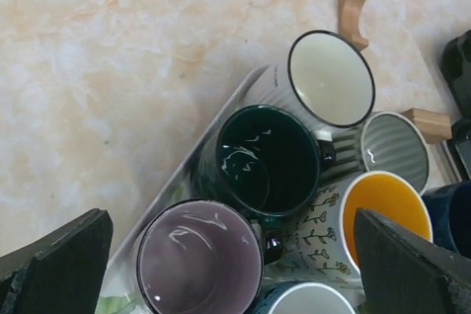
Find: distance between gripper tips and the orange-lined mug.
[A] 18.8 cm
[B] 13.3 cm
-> [A]
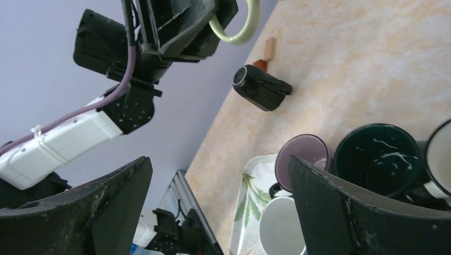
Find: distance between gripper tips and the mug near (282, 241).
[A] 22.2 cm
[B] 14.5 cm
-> [A]
